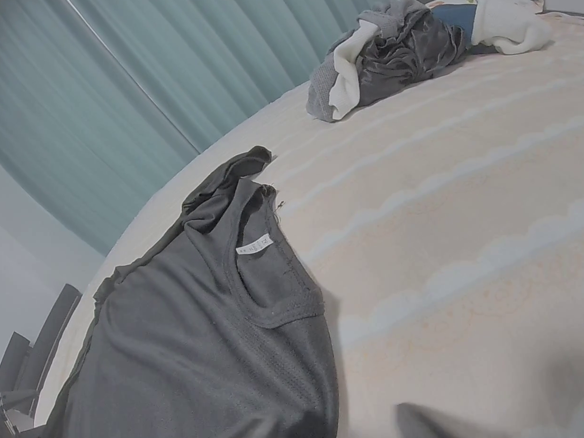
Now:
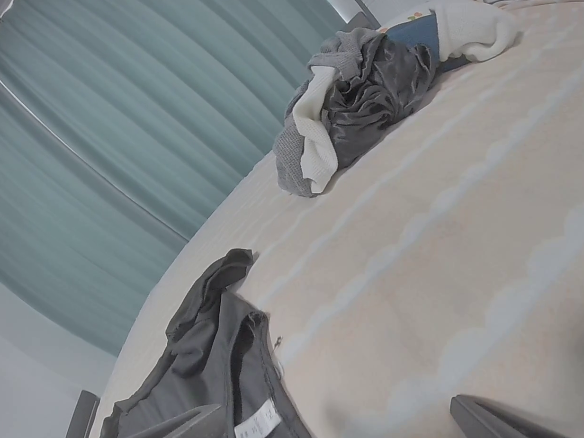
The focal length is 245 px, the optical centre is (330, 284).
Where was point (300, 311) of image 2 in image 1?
[302, 187]
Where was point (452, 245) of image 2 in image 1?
[414, 155]
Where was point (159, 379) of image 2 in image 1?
[165, 246]
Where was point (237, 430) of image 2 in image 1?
[237, 249]
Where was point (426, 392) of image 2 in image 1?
[370, 219]
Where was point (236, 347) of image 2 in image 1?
[246, 208]
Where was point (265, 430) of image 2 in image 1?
[258, 248]
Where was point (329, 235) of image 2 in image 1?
[337, 145]
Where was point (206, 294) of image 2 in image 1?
[226, 176]
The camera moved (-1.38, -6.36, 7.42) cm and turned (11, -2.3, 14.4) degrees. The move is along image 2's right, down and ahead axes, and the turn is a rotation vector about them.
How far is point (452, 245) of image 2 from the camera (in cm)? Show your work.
Match in image 1: (414, 155)
Lens distortion: too large to triangulate
Depth by eye ≈ 12.4 cm
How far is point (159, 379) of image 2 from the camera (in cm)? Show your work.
Match in image 1: (165, 246)
Lens distortion: too large to triangulate
Depth by eye ≈ 31.3 cm
